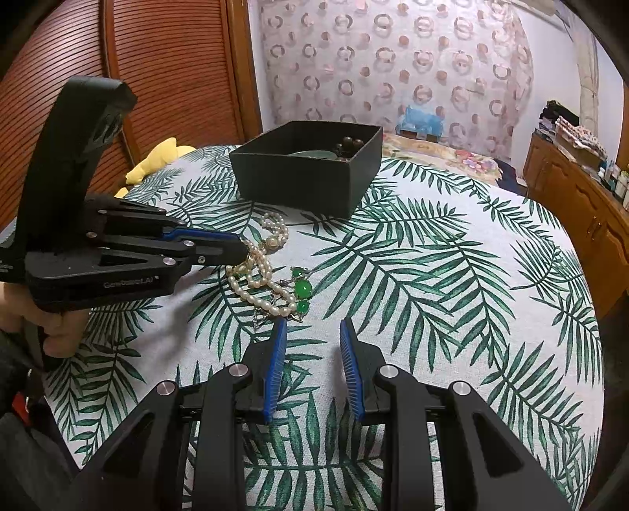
Prompt: Taking 11 cm as the threshold, is the point at (299,226) beyond it from the camera? (yes/no)
Response: yes

Prompt: What distance separates the point at (158,266) from the camera?
Response: roughly 10.1 cm

Prompt: Please tell me whether the point at (137,215) or the point at (167,271) is farther from the camera.
Response: the point at (137,215)

Prompt: closer to camera: the point at (343,179) or the point at (429,304)?
Response: the point at (429,304)

Prompt: The point at (158,266) and the point at (429,304): distance?
Response: roughly 16.2 cm

Prompt: At what distance from the camera does the point at (249,236) appear?
Response: roughly 21.2 cm

